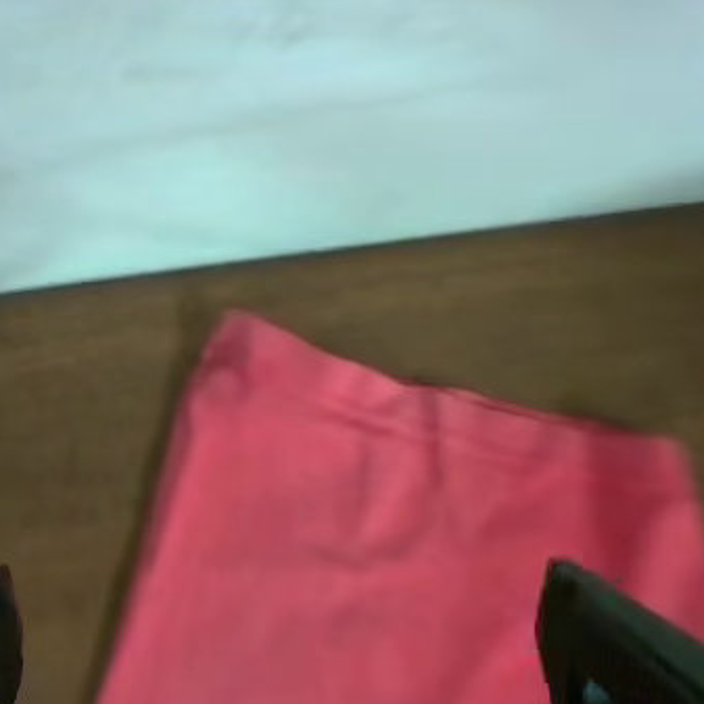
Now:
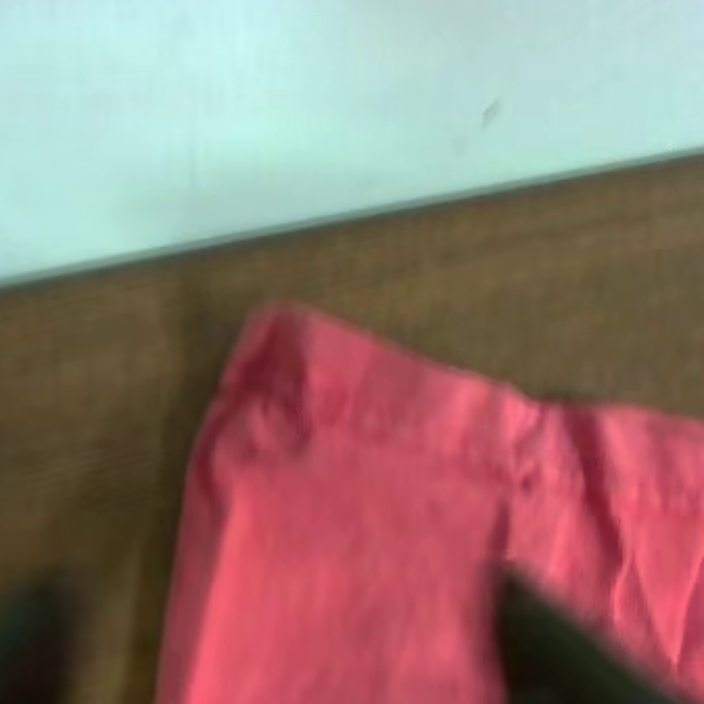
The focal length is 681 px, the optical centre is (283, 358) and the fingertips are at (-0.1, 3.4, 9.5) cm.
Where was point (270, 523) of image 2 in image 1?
[222, 443]
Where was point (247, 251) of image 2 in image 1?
[230, 273]
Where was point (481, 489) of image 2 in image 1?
[355, 435]
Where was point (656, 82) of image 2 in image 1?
[502, 181]
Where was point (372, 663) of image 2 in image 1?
[277, 532]
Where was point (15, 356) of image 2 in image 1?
[80, 327]
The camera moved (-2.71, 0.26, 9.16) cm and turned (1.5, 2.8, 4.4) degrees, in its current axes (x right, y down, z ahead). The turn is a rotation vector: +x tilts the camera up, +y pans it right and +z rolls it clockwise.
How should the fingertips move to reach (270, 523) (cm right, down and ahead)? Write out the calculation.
Same point in image 1: (222, 443)
Lens distortion: small
Corrected for the turn = (222, 443) rotated by (-1.5, -2.8, -4.4) degrees = (195, 467)
Parallax in x = 195 - 270 = -75 px
Pixels from centre = 195 - 283 = -88 px
Depth = (focal length * move right - pixels from centre * move ahead) / parallax = (681 * (-2.71) - (-88) * 9.16) / (-75) = (-1845.51 - (-806.08)) / (-75) = -1039.43 / (-75) = 13.9 cm
Right of the camera = (x - centre x) * depth / focal length = (270 - 283) * 13.9 / 681 = -0.3 cm
Down from the camera = (y - centre y) * depth / focal length = (523 - 358) * 13.9 / 681 = 3.4 cm
Offset = (right, down, depth) - fingertips = (-0.3, 3.4, 13.9) - (-0.1, 3.4, 9.5) = (-0.2, 0.0, 4.4) cm
Is that point where the fingertips would close? no
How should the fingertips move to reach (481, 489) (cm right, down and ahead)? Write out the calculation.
Same point in image 1: (355, 435)
Lens distortion: small
Corrected for the turn = (355, 435) rotated by (-1.5, -2.8, -4.4) degrees = (328, 448)
Parallax in x = 328 - 481 = -153 px
Pixels from centre = 328 - 283 = 45 px
Depth = (focal length * move right - pixels from centre * move ahead) / parallax = (681 * (-2.71) - 45 * 9.16) / (-153) = (-1845.51 - 412.2) / (-153) = -2257.71 / (-153) = 14.8 cm
Right of the camera = (x - centre x) * depth / focal length = (481 - 283) * 14.8 / 681 = 4.3 cm
Down from the camera = (y - centre y) * depth / focal length = (489 - 358) * 14.8 / 681 = 2.8 cm
Offset = (right, down, depth) - fingertips = (4.3, 2.8, 14.8) - (-0.1, 3.4, 9.5) = (4.4, -0.6, 5.3) cm
Is that point where the fingertips would close? no
